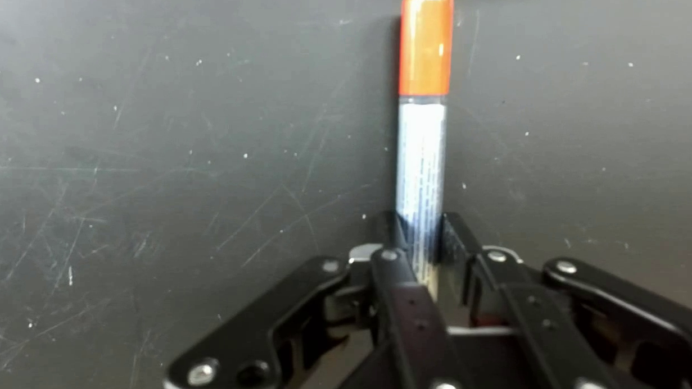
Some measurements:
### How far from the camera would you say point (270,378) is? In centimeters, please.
Maybe 8.5 cm.

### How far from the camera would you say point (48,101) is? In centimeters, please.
Maybe 15.9 cm.

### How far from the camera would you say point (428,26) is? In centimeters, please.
Maybe 14.5 cm.

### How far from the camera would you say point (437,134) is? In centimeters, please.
Maybe 15.6 cm.

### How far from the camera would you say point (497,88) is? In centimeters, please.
Maybe 17.1 cm.

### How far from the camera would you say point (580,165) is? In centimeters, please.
Maybe 18.1 cm.

